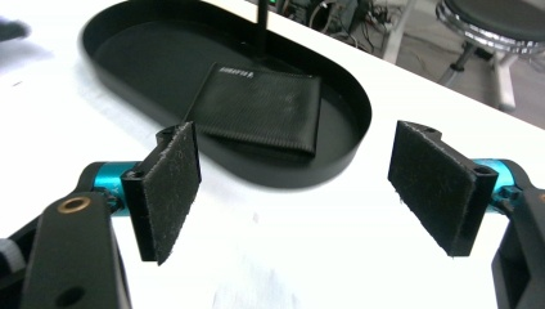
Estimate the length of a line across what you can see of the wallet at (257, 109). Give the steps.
True span ≈ 11.1 cm
Opposite edges: (192, 102), (318, 117)
Span in the image = √((318 - 192)² + (117 - 102)²) = 127 px
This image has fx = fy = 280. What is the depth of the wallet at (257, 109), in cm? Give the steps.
Depth = focal length · true span / span in the image = 280 · 11.1 / 127 = 24.5 cm
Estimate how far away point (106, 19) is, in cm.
29.4
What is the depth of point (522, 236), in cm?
6.3
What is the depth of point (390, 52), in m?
1.427
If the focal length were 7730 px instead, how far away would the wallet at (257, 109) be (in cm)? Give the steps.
Depth = focal length · true span / span in the image = 7730 · 11.1 / 127 = 675.6 cm
